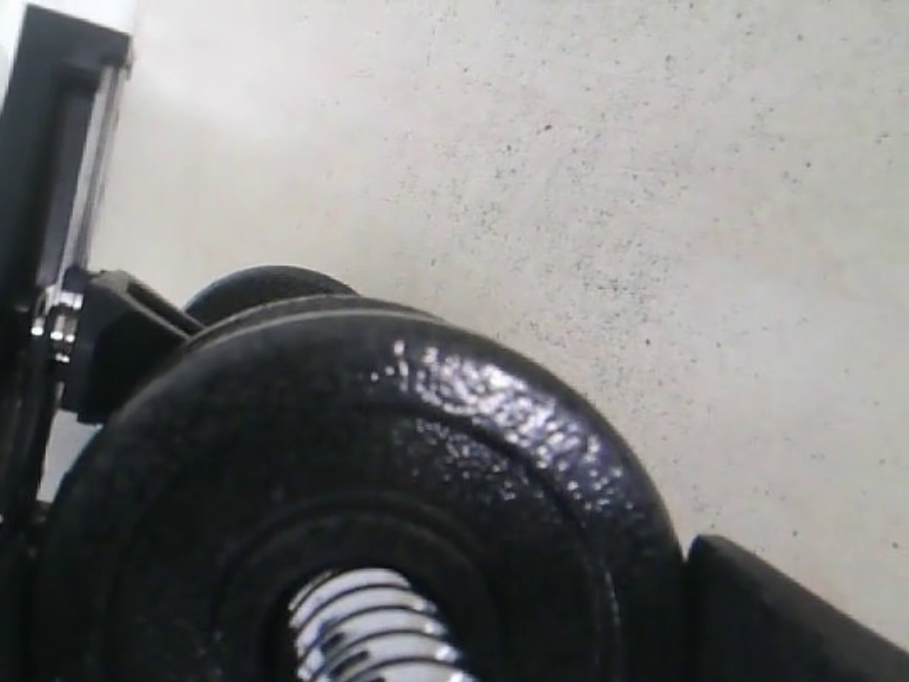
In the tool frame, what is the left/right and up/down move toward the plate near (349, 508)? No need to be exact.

Correction is 0.00 metres left and 0.02 metres up.

